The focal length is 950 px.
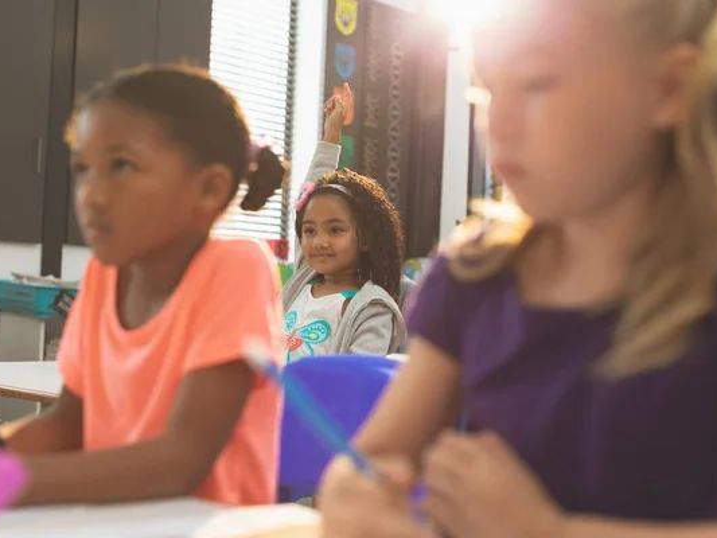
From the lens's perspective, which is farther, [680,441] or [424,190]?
[424,190]

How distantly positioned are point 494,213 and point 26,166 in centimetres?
391

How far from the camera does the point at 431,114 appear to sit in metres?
6.52

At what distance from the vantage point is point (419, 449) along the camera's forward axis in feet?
2.42

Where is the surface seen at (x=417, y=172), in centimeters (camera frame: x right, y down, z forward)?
(40, -65, 644)

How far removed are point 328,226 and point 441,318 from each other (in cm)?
180

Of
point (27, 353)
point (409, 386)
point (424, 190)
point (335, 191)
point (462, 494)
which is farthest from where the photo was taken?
point (424, 190)

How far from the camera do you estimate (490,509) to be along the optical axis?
21.6 inches

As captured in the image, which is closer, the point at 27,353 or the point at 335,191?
the point at 335,191

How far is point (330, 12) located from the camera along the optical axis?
18.9ft

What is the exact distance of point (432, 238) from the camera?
653 centimetres

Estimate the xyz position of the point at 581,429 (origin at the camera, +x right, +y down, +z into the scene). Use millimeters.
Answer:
(149, 107, 634)

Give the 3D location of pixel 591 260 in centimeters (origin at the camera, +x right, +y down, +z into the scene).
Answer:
(17, -1, 68)

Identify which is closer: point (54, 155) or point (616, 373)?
point (616, 373)

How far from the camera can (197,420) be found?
814mm

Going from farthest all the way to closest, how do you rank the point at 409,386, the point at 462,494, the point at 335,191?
the point at 335,191 → the point at 409,386 → the point at 462,494

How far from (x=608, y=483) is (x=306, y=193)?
2.06 metres

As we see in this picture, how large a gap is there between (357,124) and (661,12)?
5.48 meters

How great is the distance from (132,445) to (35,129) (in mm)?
3868

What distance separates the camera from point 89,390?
3.24 ft

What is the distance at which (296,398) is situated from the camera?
49 centimetres

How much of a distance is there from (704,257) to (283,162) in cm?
54

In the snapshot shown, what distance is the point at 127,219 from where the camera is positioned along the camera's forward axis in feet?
2.82
